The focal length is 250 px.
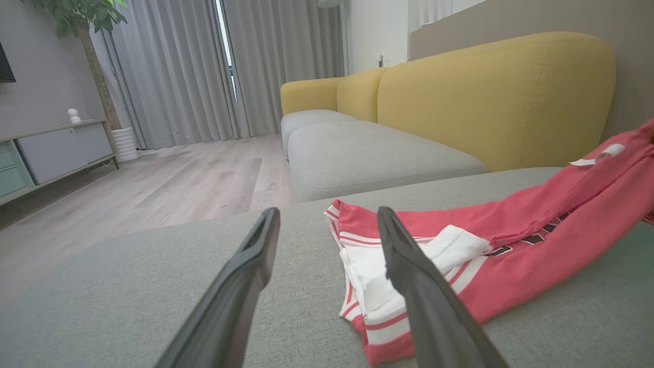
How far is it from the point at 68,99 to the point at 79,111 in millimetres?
140

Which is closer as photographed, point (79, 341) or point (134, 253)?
point (79, 341)

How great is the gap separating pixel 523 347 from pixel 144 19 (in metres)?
4.194

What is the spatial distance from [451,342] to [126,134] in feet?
11.252

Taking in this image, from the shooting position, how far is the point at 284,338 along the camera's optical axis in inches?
8.06

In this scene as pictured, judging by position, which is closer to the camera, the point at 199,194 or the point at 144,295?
the point at 144,295

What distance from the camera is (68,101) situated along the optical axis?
224.8 centimetres

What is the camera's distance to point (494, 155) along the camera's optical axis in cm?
73.1

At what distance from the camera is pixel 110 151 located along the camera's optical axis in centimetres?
233.6

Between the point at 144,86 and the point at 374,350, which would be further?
the point at 144,86

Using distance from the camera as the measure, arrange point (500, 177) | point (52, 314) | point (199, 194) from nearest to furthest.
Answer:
point (52, 314), point (500, 177), point (199, 194)

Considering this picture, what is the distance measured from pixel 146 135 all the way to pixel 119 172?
1.261 m

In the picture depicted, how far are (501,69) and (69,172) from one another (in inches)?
107.45

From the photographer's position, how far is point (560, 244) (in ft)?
0.741

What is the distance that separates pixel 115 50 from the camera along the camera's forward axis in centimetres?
290.6

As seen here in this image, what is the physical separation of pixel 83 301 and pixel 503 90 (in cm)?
96.2

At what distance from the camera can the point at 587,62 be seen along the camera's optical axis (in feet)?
1.906

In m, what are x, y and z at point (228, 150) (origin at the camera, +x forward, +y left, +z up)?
(2.782, 1.105, 0.495)

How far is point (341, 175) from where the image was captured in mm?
670

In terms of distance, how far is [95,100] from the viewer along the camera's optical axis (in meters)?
2.547

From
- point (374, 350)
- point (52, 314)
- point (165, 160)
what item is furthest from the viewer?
point (165, 160)

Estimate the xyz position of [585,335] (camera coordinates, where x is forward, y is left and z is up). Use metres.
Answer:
(0.184, -0.205, -0.112)

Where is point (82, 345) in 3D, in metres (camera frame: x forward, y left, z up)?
(0.213, 0.224, -0.138)
